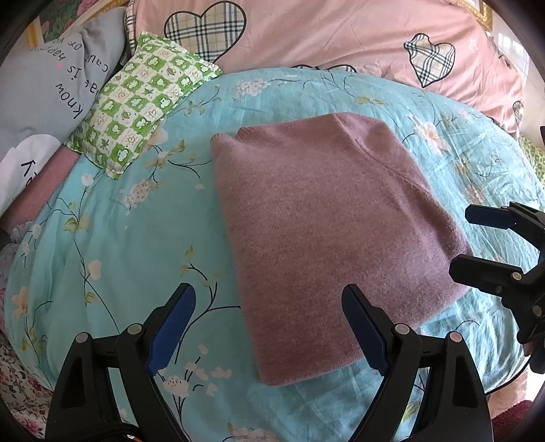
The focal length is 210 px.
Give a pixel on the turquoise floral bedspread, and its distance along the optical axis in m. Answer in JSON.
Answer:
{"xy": [119, 245], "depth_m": 0.242}

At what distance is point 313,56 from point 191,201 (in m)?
0.470

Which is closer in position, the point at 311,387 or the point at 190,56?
the point at 311,387

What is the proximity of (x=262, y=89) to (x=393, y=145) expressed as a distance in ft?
0.978

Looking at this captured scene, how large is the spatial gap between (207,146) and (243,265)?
24.2 centimetres

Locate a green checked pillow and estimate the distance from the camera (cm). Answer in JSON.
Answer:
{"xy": [143, 102], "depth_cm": 33.1}

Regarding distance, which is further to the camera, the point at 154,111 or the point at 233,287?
the point at 154,111

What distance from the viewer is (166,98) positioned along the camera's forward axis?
1.169ft

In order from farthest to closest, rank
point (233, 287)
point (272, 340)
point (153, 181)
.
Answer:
point (153, 181), point (233, 287), point (272, 340)

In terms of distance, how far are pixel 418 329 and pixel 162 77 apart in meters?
0.634

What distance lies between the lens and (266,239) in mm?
180

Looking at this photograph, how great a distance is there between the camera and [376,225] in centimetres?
17.5

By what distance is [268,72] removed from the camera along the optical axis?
0.398 meters

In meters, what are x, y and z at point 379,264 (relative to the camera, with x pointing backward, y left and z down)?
(-0.159, -0.093, 0.030)

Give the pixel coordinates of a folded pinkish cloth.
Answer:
[44,184]

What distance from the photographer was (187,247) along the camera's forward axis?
23.9cm

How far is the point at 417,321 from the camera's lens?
0.137 meters

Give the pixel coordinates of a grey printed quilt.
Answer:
(51, 85)

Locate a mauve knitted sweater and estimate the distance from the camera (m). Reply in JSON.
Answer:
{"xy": [327, 231], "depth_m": 0.178}

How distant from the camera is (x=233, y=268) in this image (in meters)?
0.221

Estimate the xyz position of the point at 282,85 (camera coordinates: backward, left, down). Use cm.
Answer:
(-37.9, -2.9, -31.4)

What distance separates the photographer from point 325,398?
0.465 feet
